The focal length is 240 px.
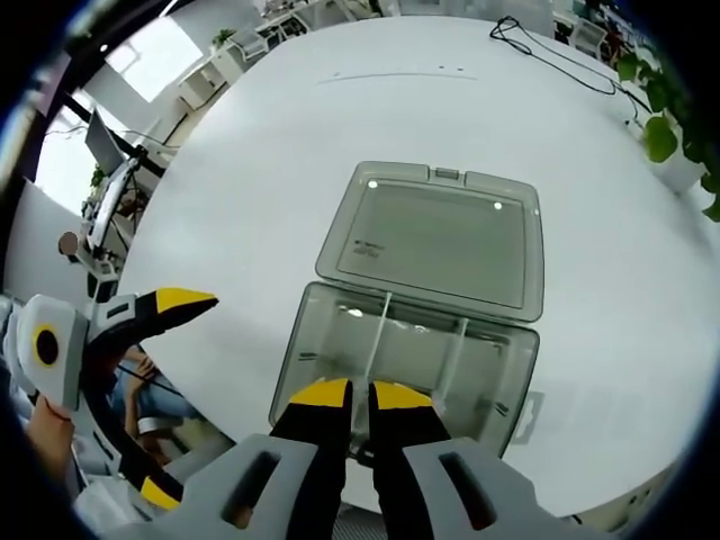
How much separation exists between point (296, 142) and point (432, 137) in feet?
0.606

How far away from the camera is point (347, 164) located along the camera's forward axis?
0.248 metres

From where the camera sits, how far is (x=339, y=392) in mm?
93

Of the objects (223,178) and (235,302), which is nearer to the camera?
(235,302)

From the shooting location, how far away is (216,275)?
0.845 feet

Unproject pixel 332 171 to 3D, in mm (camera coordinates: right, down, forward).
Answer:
(-32, -117, 251)

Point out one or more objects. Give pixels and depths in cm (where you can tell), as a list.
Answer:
- tray (295, 349): 15.7 cm
- long clear divider (377, 332)

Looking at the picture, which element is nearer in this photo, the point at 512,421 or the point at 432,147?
the point at 512,421

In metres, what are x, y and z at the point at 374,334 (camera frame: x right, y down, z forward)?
(0.011, 0.048, 0.186)

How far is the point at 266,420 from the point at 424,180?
0.877ft

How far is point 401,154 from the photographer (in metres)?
0.233

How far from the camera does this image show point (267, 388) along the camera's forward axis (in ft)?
0.649

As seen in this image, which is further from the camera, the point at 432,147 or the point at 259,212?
the point at 259,212

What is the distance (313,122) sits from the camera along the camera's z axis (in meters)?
0.295

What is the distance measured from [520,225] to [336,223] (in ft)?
0.487

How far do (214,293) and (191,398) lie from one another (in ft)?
0.486

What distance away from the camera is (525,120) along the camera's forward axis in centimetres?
20.5

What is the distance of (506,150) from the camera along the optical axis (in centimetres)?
20.1
